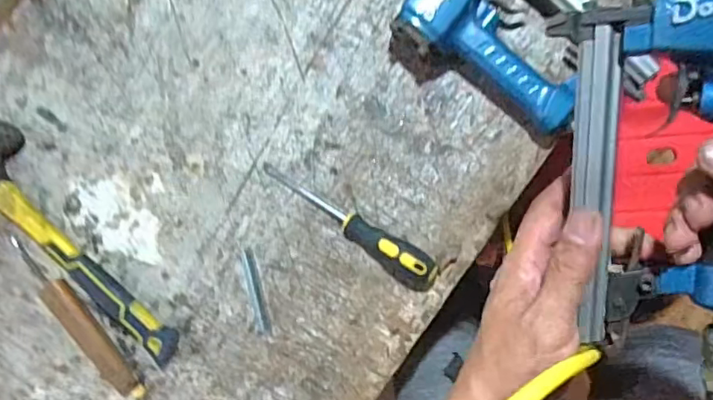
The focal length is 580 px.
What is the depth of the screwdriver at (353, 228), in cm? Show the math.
Edges: (263, 167), (434, 281)
Actual size across the line of sight ≈ 19.2 cm
Size in pixels = sqrt((434 - 263)^2 + (281 - 167)^2) = 206 px
Distance = focal length * actual size / size in pixels = 580 * 19.2 / 206 = 54.1 cm
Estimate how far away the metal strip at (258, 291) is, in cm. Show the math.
Edges: (246, 247), (265, 335)
Actual size across the line of sight ≈ 9.0 cm
Size in pixels = sqrt((265 - 246)^2 + (335 - 247)^2) = 90 px
Distance = focal length * actual size / size in pixels = 580 * 9.0 / 90 = 58.0 cm
